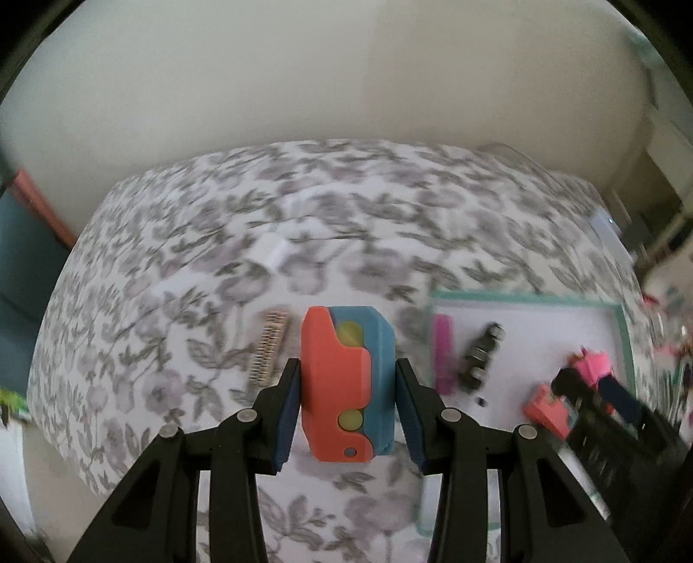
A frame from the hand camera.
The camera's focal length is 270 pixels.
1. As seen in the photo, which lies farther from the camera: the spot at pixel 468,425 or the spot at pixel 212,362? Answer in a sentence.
Between the spot at pixel 468,425 and the spot at pixel 212,362, the greater distance from the camera belongs to the spot at pixel 212,362.
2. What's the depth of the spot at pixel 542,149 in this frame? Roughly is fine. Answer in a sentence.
The spot at pixel 542,149 is at a depth of 37 cm.
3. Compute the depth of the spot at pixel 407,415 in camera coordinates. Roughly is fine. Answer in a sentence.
The spot at pixel 407,415 lies at roughly 9 cm from the camera.
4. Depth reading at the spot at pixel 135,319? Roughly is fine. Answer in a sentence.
The z-distance from the camera to the spot at pixel 135,319 is 30 cm.
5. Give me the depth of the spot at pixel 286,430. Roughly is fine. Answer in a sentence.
The photo places the spot at pixel 286,430 at a depth of 8 cm.
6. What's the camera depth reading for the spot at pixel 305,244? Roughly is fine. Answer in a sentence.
From where the picture was taken, the spot at pixel 305,244 is about 32 cm away.
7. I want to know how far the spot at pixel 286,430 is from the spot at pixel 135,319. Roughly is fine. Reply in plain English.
Straight-line distance, the spot at pixel 286,430 to the spot at pixel 135,319: 36 cm.
